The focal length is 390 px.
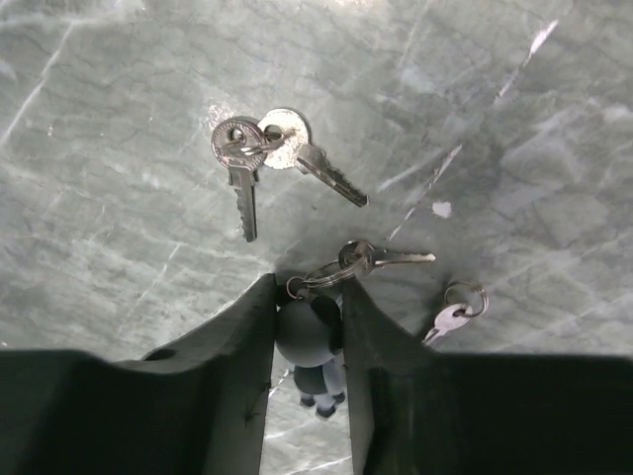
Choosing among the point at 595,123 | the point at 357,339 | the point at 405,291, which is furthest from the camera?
the point at 405,291

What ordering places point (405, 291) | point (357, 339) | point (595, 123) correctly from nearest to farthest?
point (357, 339), point (595, 123), point (405, 291)

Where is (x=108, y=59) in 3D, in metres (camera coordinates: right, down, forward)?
(-0.071, -0.058, 0.126)

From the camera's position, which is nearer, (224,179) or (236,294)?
(224,179)

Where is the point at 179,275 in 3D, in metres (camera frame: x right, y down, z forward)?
(-0.059, 0.017, 0.160)

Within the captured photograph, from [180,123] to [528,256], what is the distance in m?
0.130

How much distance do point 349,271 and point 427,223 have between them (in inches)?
1.29

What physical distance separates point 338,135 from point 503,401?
10.6 centimetres

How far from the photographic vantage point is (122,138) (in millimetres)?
138

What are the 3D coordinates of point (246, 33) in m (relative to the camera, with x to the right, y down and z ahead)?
(-0.023, -0.062, 0.118)

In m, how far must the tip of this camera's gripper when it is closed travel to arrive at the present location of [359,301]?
0.039

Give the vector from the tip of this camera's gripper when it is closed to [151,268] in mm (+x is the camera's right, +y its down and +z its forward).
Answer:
(-66, -5, 11)

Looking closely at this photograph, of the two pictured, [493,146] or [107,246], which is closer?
[493,146]

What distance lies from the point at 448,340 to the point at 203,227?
0.107 m

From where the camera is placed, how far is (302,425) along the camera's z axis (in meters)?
0.189

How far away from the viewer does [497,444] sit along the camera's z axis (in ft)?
0.098

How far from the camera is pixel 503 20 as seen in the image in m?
0.108

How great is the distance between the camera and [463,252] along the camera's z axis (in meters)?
0.139

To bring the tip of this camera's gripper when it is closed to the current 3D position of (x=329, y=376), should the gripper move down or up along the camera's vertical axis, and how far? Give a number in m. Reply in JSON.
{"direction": "down", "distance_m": 0.035}

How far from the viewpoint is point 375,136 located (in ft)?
0.413

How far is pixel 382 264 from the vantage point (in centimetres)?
14.4

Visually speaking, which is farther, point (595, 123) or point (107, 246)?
point (107, 246)

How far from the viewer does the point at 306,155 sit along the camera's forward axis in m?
0.131

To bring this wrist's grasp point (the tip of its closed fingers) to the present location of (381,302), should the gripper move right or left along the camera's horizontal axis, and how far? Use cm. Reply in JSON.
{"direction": "right", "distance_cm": 2.8}

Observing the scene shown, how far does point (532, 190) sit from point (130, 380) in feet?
0.416

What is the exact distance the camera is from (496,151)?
0.123 metres

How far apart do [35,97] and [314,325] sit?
12.6 cm
